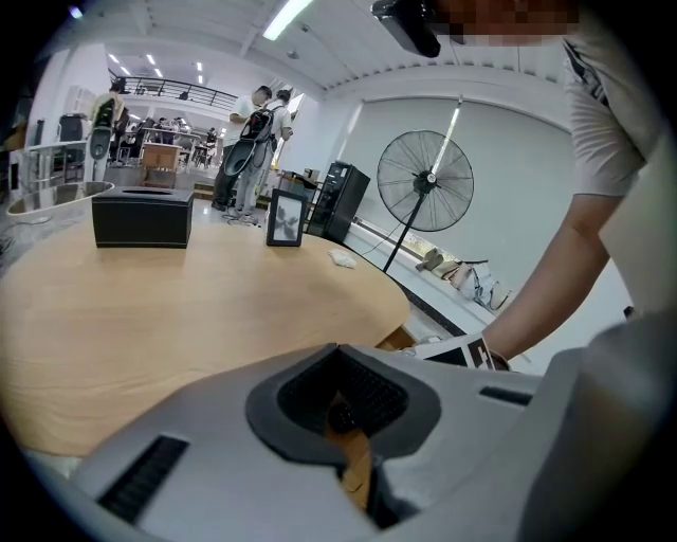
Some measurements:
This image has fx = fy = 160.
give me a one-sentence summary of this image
A fisheye view over a gripper shows a light wooden table with a black box and a small framed picture on it, with a large fan, people and a busy indoor workspace behind and someone's arm at the right.
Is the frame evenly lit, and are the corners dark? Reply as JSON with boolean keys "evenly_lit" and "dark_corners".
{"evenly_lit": false, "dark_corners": true}
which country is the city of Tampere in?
Finland
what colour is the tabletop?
The tabletop is a light wood colour.
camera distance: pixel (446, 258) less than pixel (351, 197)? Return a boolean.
True
